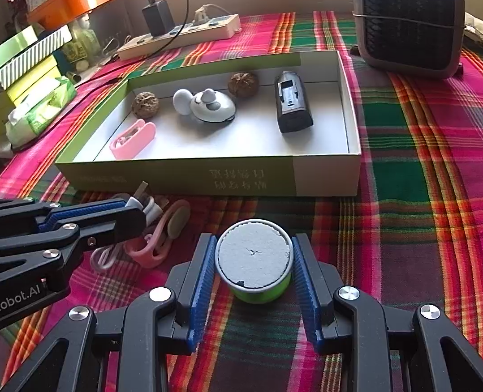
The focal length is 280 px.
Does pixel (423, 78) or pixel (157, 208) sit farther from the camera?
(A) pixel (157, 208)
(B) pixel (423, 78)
(B)
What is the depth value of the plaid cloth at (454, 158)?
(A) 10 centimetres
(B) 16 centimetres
(B)
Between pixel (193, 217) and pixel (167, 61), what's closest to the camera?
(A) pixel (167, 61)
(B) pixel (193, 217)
(B)
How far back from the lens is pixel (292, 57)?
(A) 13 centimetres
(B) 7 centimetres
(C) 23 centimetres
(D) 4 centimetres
(C)
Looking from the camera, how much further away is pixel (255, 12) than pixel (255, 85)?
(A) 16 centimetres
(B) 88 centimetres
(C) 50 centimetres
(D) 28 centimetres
(D)
